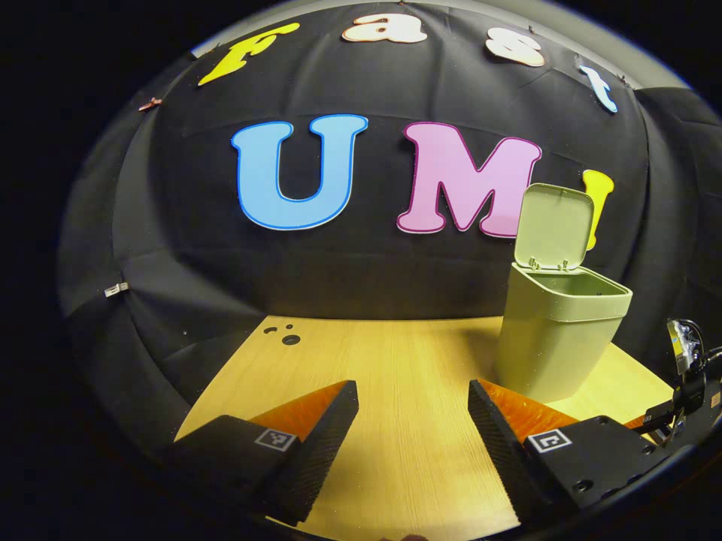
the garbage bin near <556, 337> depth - 26.0 cm
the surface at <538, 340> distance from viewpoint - 28.7 cm
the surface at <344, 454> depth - 28.1 cm
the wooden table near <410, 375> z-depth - 47.8 cm
